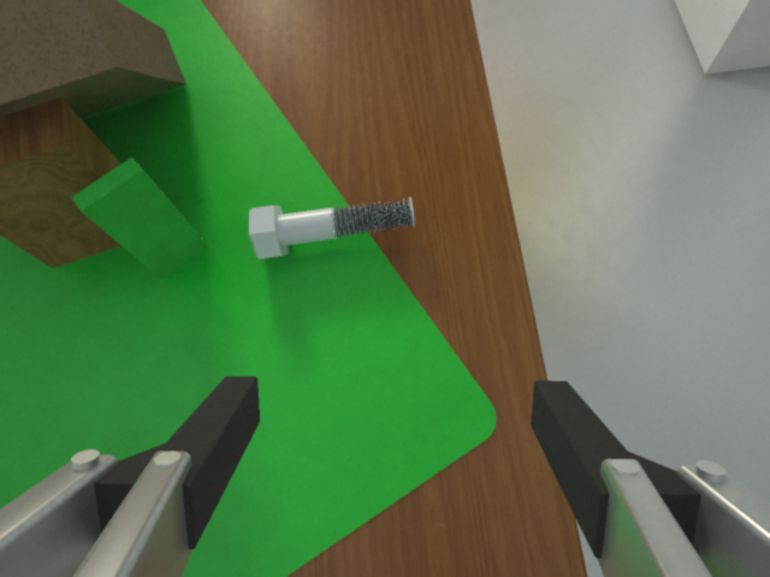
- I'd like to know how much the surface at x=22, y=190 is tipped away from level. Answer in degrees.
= 90
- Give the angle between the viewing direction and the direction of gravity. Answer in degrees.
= 23
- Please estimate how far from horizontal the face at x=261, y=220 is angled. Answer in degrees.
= 0
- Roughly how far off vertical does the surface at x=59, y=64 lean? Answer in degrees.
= 47
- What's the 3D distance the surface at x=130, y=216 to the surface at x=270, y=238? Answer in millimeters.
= 77
